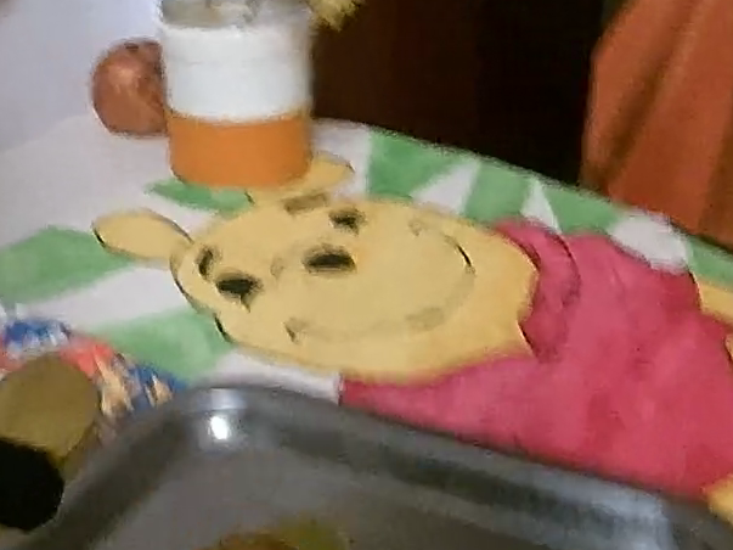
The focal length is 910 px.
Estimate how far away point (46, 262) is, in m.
0.425
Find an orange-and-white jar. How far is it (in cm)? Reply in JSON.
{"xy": [237, 41], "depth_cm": 43.3}
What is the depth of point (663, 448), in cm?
30.5
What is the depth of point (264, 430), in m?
0.301
